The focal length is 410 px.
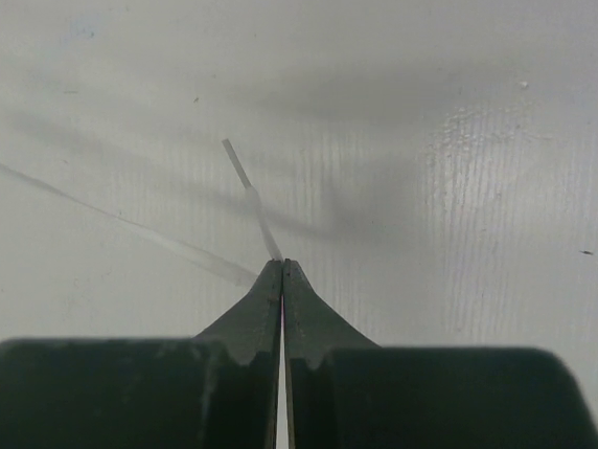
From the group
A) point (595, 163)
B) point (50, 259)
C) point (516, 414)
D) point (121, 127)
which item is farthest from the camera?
point (50, 259)

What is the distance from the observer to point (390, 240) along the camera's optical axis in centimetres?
21.3

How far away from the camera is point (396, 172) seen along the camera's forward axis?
0.207 meters

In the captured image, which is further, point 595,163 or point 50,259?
point 50,259

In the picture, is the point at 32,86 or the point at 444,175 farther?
the point at 32,86

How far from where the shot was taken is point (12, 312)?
0.921 feet

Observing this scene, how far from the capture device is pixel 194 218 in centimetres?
23.6

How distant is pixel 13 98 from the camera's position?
25.3 centimetres

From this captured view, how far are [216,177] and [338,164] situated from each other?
2.71 inches

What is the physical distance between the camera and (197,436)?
2.9 cm

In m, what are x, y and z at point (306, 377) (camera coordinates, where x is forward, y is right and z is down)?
(0.044, 0.001, 0.016)

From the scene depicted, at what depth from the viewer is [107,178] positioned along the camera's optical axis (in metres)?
0.246

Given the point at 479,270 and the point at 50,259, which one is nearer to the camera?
the point at 479,270

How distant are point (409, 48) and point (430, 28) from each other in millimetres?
13

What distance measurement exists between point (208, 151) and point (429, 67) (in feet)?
0.402

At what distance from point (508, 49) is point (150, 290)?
23.3 centimetres

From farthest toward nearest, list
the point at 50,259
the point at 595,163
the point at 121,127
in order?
the point at 50,259, the point at 121,127, the point at 595,163

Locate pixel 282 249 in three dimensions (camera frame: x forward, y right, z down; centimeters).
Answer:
(22.7, -0.9, 1.4)

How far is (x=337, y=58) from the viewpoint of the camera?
20.5cm

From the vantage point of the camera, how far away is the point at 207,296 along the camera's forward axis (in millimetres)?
242

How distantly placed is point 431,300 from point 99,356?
0.660ft

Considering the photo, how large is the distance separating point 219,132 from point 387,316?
5.35 inches

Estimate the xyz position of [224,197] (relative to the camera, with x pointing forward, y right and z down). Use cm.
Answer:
(23.0, -4.2, -1.5)
